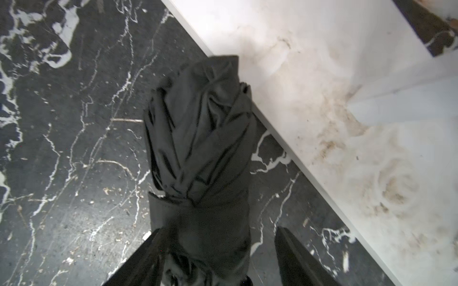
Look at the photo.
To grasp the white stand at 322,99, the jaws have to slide right.
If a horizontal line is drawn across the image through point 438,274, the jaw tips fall above it.
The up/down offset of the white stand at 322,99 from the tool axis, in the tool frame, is 6 centimeters up.
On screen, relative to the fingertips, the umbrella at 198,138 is higher.
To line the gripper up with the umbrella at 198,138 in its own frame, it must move 5 centimeters up.
